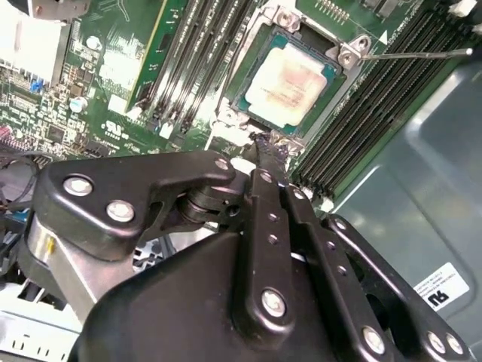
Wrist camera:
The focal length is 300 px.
Planning a pinch grasp on the cpu: how wide is it? [mm] No need to be exact. Format: JSON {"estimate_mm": 44}
Which is farther from the spot the photo was taken from, the cpu or the thin metal lever? Format: JSON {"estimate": "cpu"}
